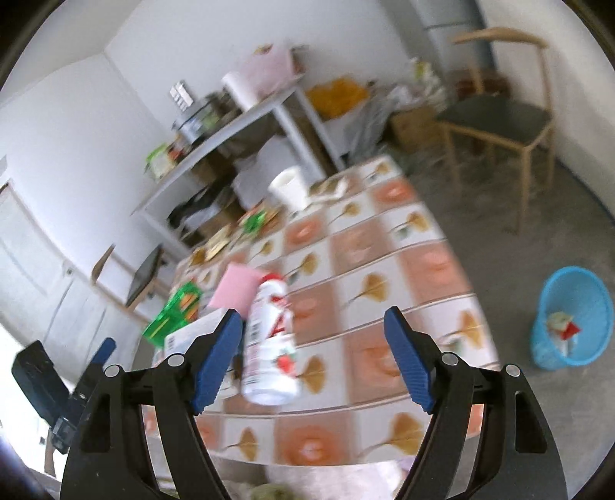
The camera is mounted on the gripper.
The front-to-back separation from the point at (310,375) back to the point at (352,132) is forty-six inches.
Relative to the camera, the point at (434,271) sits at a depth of eleven inches.
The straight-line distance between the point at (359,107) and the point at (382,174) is fifty inches.
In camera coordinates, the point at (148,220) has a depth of fifty inches.
